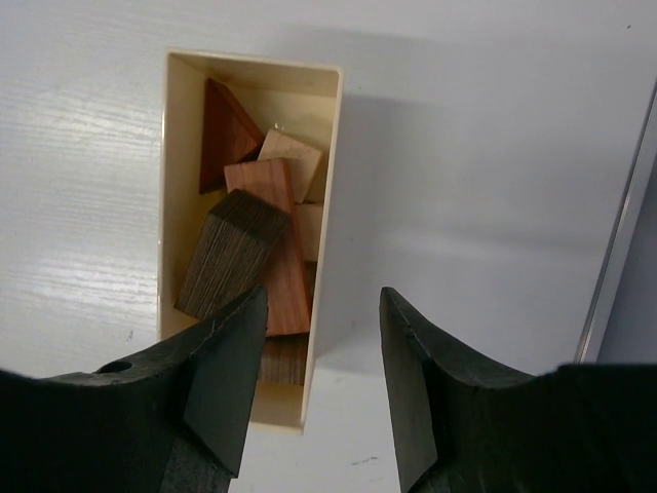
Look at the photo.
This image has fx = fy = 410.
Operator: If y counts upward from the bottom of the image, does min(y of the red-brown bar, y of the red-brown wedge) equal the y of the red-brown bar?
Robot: Yes.
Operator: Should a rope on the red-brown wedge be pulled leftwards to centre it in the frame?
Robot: No.
